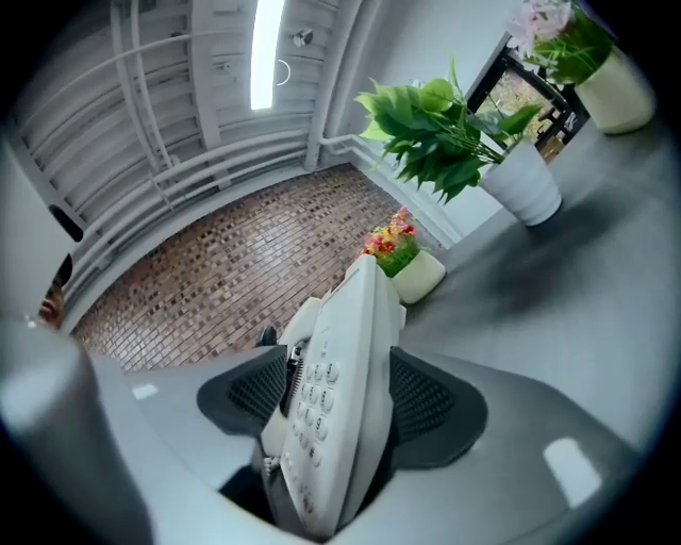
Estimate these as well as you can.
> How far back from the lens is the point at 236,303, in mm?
1139 mm
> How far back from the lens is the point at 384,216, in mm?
2007 mm
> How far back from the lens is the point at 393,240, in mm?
314 mm
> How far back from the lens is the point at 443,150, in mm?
159 mm
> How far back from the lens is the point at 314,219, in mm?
1686 mm
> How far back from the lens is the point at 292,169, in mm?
1983 mm
